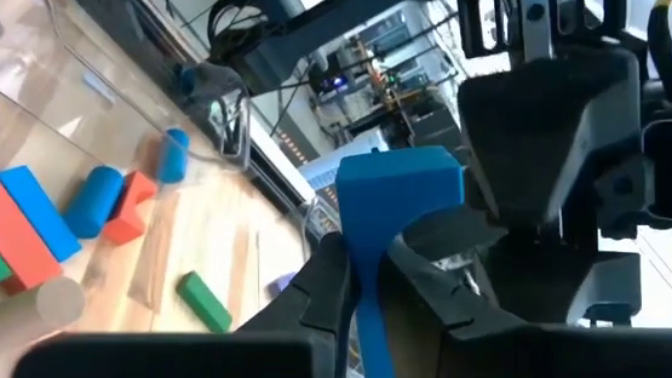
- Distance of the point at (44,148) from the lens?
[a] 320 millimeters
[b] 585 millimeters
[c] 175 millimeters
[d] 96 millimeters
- a
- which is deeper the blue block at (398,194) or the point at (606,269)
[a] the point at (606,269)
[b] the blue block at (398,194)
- a
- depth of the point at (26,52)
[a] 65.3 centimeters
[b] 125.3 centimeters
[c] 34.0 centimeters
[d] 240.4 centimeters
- c
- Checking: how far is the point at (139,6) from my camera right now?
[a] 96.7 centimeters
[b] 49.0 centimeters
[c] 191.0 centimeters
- b
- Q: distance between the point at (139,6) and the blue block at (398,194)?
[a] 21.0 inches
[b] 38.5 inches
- a
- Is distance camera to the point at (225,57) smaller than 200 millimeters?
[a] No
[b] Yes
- a
